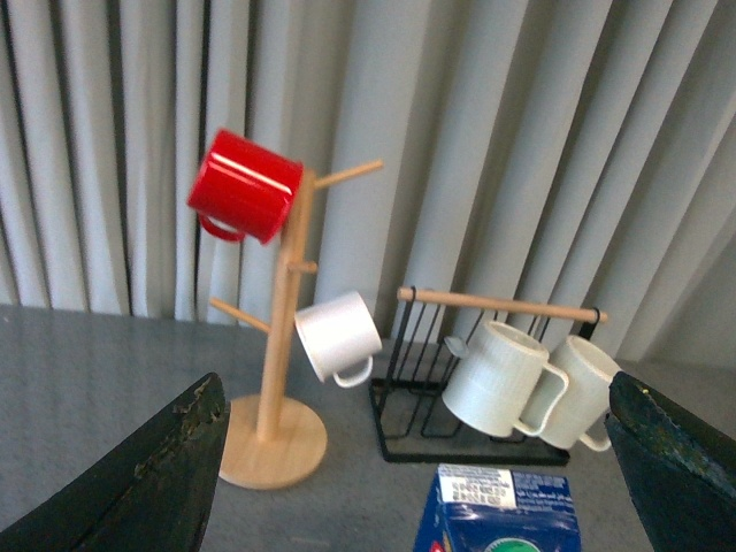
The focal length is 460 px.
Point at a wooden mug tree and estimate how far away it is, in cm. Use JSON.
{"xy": [277, 436], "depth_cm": 48.1}
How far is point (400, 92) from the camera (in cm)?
54.5
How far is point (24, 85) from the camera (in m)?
0.491
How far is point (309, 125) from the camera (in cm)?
58.4
